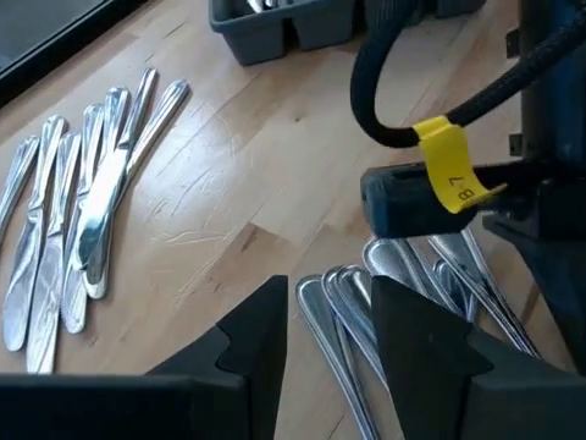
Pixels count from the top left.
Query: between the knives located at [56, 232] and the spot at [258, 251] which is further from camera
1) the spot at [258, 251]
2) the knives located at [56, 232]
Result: 2
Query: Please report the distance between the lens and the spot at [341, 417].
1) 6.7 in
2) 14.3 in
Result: 1
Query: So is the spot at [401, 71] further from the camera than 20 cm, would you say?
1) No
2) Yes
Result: 2
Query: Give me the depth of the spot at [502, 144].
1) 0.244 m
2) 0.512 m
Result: 1
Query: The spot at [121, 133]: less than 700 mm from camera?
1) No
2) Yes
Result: 2
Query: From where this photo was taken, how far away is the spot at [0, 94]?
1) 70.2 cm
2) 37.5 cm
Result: 2
